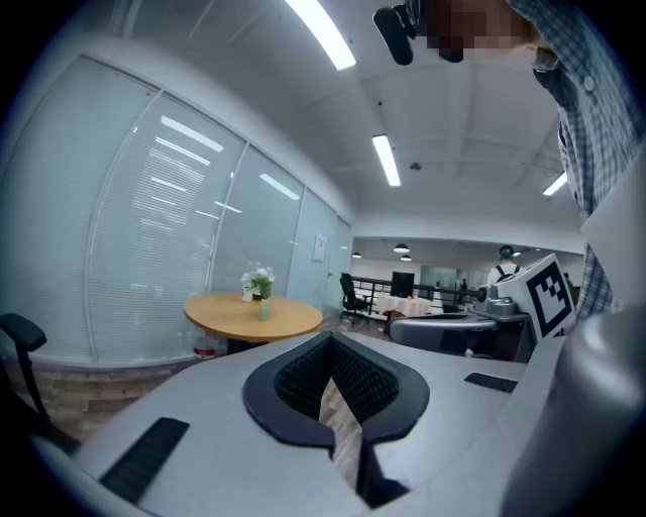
Give an estimate of the distance between the surface at (x=274, y=270) and the surface at (x=253, y=218). In centimetres, please. No need to be exact.
about 71 cm
Find the distance between the surface at (x=274, y=152) and the camera. In centimetres, please. No need to be exact.
about 171 cm
Say how far the surface at (x=274, y=152) is from the surface at (x=372, y=175). In centimetres, please. No need to be exact.
about 251 cm
Is the surface at (x=191, y=255) further away from the camera than the surface at (x=372, y=175)? Return a boolean.
false
distance the surface at (x=419, y=260) and the surface at (x=191, y=255)
In centimetres, please. No need to be exact.
about 573 cm
Give me the range from the camera to the surface at (x=253, y=218). In centimetres, please. No need to be exact.
about 163 cm
I want to know how far the surface at (x=419, y=260) is from the camera. In centimetres, please. No need to be exact.
about 476 cm
Which is closest to the camera between the surface at (x=274, y=270) and the surface at (x=418, y=181)?
the surface at (x=274, y=270)
